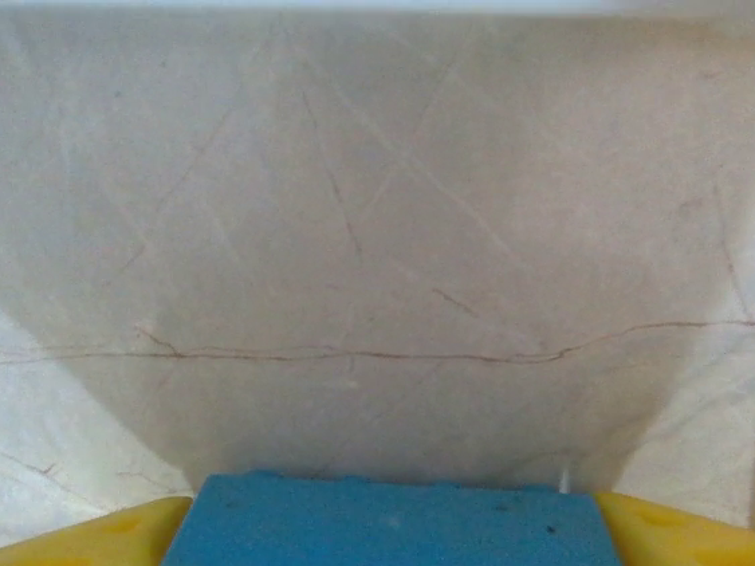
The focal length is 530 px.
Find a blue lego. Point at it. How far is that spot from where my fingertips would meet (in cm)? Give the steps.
Where the fingertips would meet: at (388, 522), depth ≈ 9.3 cm
Blue lego: at (276, 559), depth ≈ 7.2 cm
Ahead = object depth - fingertip depth = 7.2 - 9.3 = -2.1 cm
Right of the fingertips ≈ -1.6 cm
Down from the fingertips ≈ -0.3 cm
Distance = sqrt(ahead^2 + right^2 + down^2) = sqrt((-2.1)^2 + (-1.6)^2 + (-0.3)^2) = 2.7 cm
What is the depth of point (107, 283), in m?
0.080
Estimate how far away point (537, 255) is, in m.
0.073
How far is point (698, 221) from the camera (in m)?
0.070
